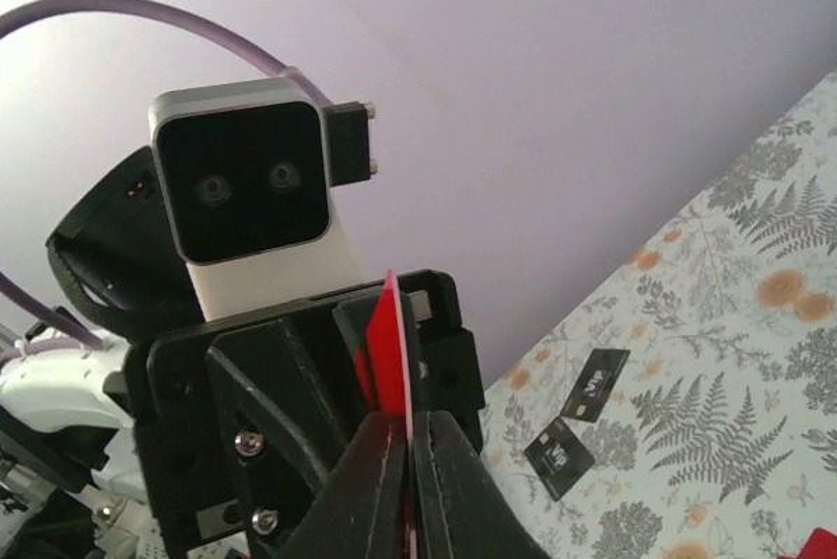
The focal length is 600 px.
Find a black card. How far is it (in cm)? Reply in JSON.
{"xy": [557, 454], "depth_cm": 58.2}
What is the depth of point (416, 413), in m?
0.088
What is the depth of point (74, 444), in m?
0.443
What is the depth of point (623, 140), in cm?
71.8
